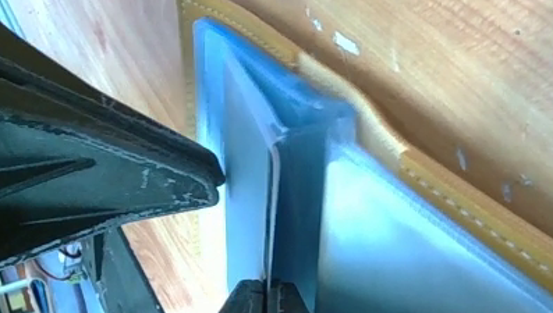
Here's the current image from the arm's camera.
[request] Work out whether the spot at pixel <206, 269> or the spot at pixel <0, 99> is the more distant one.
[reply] spot at pixel <206, 269>
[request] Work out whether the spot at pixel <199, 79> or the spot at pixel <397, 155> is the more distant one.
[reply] spot at pixel <199, 79>
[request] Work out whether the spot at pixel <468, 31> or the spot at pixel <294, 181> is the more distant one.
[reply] spot at pixel <294, 181>
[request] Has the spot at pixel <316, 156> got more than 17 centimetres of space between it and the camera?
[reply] Nope
